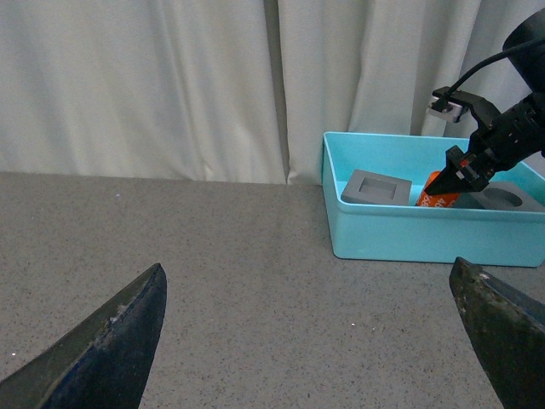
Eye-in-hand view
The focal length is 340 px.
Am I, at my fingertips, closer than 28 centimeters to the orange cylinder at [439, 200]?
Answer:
Nope
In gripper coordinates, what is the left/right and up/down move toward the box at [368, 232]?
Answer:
Right by 11.8 centimeters / down by 18.5 centimeters
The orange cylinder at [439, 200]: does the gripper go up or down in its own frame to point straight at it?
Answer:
Down
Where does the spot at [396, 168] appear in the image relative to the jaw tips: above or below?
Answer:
Above
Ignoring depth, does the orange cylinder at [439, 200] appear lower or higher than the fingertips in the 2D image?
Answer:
Higher
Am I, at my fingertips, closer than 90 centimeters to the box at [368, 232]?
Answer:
Yep
